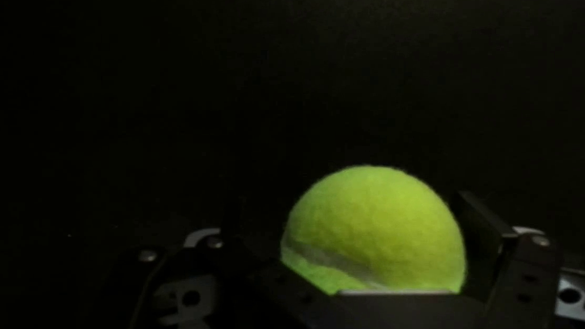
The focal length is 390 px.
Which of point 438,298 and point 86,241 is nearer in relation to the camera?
point 438,298

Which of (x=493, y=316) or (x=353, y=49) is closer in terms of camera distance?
(x=493, y=316)

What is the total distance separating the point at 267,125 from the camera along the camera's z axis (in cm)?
18.8

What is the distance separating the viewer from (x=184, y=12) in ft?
0.61

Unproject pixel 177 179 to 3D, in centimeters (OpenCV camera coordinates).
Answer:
(-5.5, 0.7, 18.2)

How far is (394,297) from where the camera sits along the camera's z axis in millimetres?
102

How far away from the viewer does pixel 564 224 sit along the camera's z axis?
0.656 ft

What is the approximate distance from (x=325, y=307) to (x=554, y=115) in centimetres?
18.4

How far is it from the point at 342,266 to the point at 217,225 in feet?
0.25

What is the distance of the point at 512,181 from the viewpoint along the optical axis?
7.82 inches

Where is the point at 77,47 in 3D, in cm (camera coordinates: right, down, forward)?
(-10.2, -5.5, 18.1)

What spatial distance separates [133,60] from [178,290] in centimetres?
12.4

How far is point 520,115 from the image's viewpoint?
0.20 metres

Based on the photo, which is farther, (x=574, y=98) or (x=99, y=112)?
(x=574, y=98)

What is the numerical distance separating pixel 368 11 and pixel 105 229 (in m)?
0.17

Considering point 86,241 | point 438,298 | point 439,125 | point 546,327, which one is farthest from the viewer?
point 439,125

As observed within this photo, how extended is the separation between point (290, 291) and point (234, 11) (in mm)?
149

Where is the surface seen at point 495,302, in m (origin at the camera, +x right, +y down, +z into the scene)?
(0.049, 0.033, 0.093)

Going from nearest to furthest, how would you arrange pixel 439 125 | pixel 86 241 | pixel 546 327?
pixel 546 327 < pixel 86 241 < pixel 439 125

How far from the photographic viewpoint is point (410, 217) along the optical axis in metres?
0.13

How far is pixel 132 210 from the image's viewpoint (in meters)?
0.18

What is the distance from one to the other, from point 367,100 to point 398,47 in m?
0.03

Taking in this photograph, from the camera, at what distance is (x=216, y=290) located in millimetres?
111
